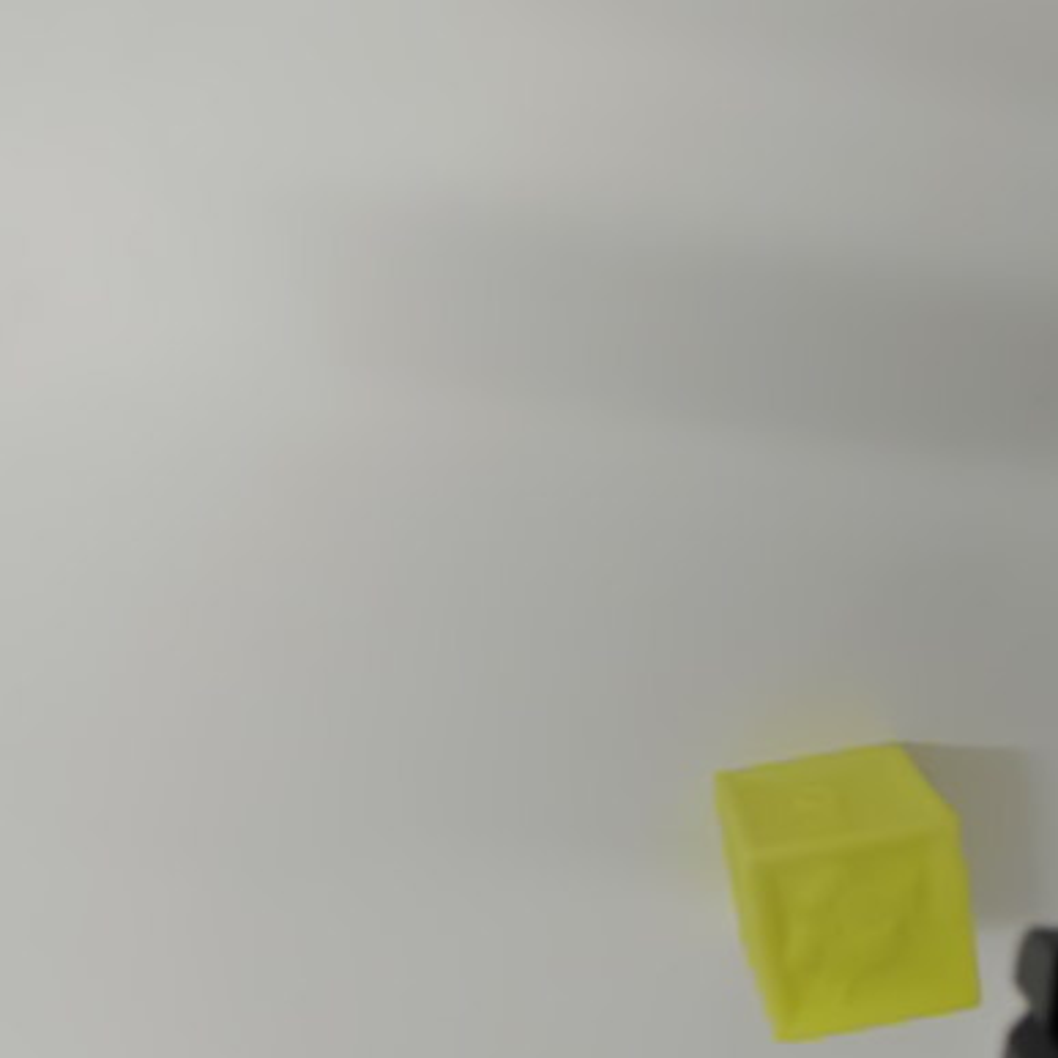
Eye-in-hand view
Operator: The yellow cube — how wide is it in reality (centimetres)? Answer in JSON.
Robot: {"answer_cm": 5.6}
